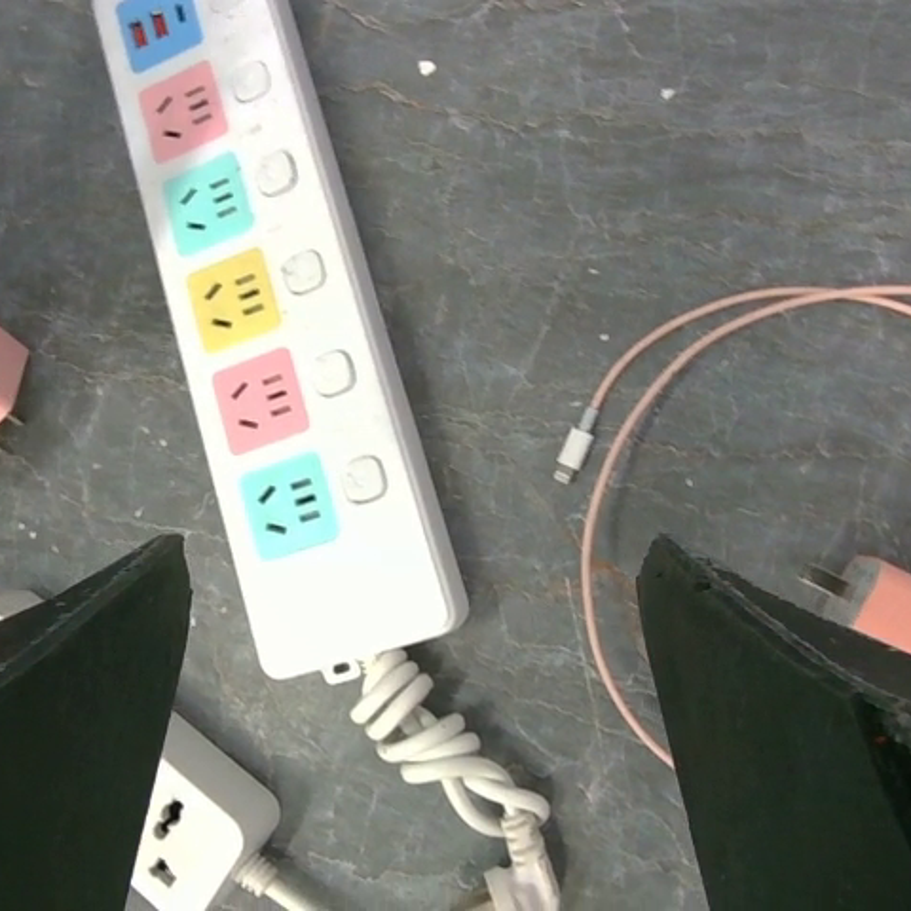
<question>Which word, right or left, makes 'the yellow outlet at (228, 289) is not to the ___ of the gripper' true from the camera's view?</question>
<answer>Right</answer>
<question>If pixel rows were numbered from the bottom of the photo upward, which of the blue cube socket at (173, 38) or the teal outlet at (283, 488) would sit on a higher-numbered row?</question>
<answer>The blue cube socket</answer>
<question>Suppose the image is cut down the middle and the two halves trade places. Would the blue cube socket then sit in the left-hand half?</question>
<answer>No</answer>
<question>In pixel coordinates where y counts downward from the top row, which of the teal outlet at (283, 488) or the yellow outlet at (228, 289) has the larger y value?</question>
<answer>The teal outlet</answer>
